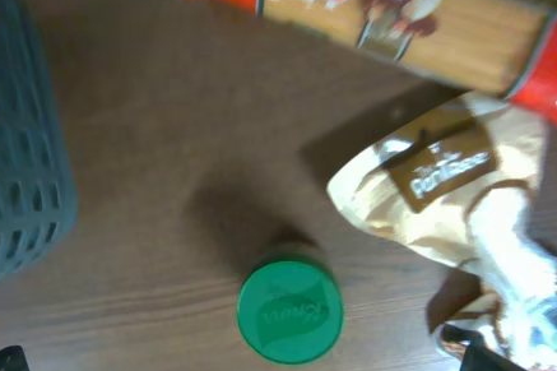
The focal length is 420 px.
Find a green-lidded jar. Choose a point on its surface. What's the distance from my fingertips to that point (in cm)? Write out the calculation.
Where the fingertips would meet: pixel (246, 367), depth: about 9.5 cm
Green-lidded jar: pixel (289, 304), depth: about 25.0 cm
Ahead = object depth - fingertip depth = 25.0 - 9.5 = 15.5 cm
Right of the fingertips: about 2.6 cm
Down from the fingertips: about 1.8 cm
Distance = sqrt(ahead^2 + right^2 + down^2) = sqrt(15.5^2 + 2.6^2 + 1.8^2) = 15.8 cm
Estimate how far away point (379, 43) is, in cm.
28.3
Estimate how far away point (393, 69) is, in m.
0.308
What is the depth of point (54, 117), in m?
0.333
